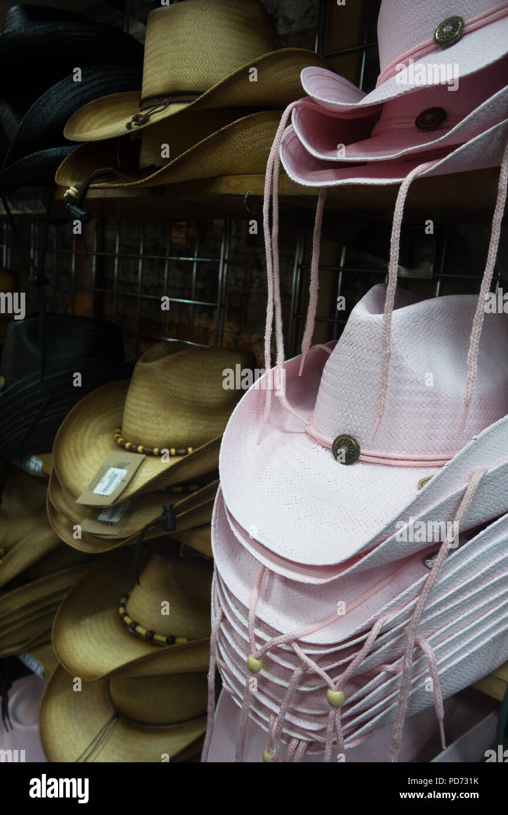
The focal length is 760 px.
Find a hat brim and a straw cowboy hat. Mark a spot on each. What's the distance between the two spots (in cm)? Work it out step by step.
Hat brim: at (220, 94), depth ~ 97.6 cm
Straw cowboy hat: at (185, 154), depth ~ 97.0 cm
Offset across the image ~ 9.0 cm
Depth offset = 97.6 - 97.0 = 0.6 cm
Distance = sqrt(offset across the image**2 + depth offset**2) = sqrt(9.0**2 + 0.6**2) = 9.0 cm
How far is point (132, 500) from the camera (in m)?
1.256
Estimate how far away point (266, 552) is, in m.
0.858
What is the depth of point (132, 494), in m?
1.203
